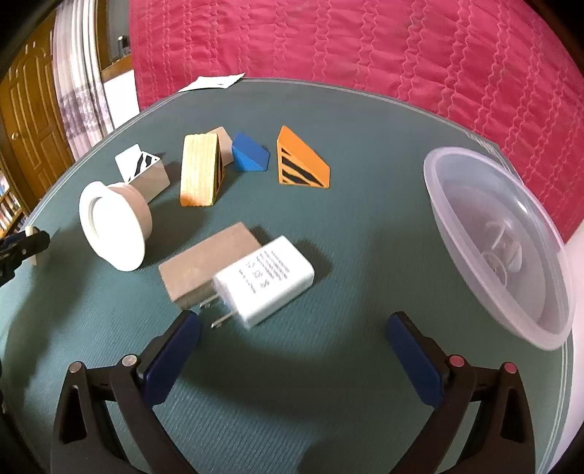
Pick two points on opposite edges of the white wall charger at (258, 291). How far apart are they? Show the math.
Real size ≈ 3.2 cm
Opposite edges: (238, 261), (273, 312)
Apparent size = √((273 − 238)² + (312 − 261)²) = 62 px
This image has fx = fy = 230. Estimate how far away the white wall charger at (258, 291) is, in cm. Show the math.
Depth = focal length × real size ÷ apparent size = 230 × 3.2 ÷ 62 = 11.9 cm
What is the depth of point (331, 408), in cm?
8.9
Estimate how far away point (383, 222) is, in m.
0.16
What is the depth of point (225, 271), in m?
0.11
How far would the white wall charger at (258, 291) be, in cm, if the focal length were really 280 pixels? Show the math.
Depth = focal length × real size ÷ apparent size = 280 × 3.2 ÷ 62 = 14.5 cm
